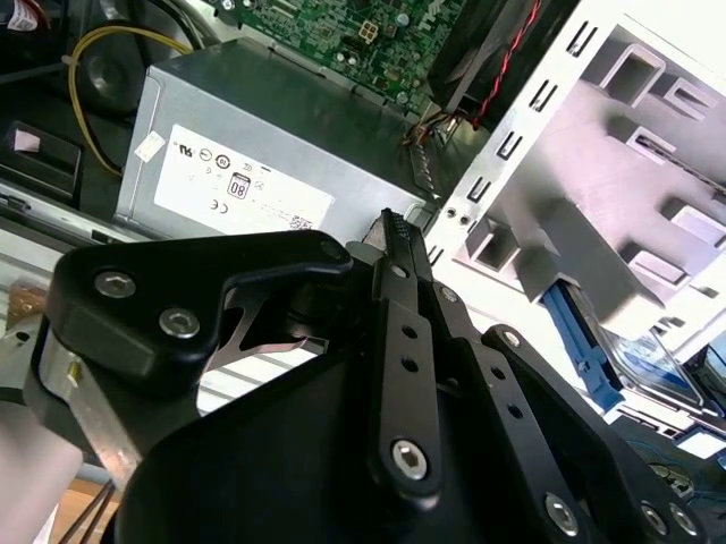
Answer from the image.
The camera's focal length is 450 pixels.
how far away is the spot at (222, 150) from the camera in this shot
In inches, please. Digits only.
8.0

Distance of the spot at (666, 261) from the lens (inches)? Digits only.
15.3

What's the range from the camera to the spot at (69, 382) (inches)? Digits only.
3.0

Between the spot at (672, 286) and the spot at (674, 34), which is further from where the shot was taken?
spot at (672, 286)

